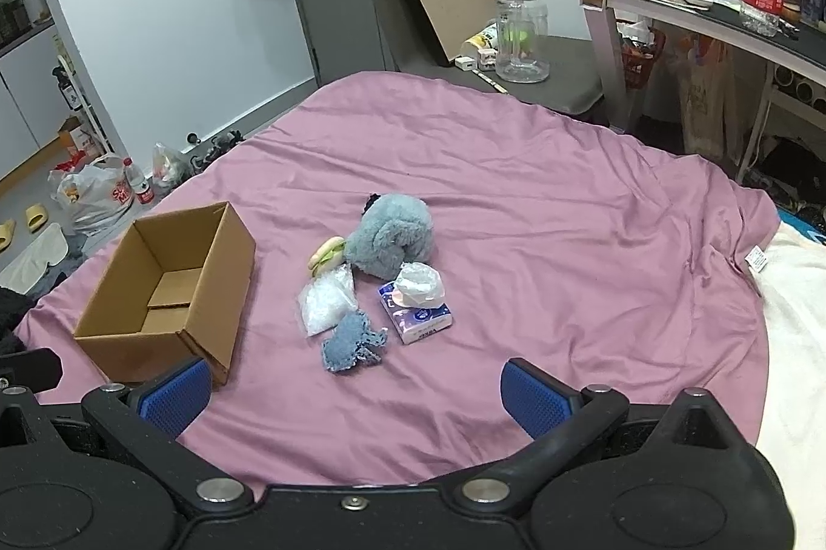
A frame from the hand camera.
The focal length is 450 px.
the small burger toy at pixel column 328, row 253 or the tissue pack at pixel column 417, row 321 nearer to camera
tissue pack

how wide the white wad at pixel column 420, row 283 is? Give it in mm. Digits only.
45

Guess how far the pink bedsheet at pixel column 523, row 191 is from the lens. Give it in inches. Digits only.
21.8

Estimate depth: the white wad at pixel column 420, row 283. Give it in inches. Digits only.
15.6

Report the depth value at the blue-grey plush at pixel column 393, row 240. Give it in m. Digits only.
0.455

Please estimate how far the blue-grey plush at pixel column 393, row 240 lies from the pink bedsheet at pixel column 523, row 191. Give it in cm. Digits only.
21.5

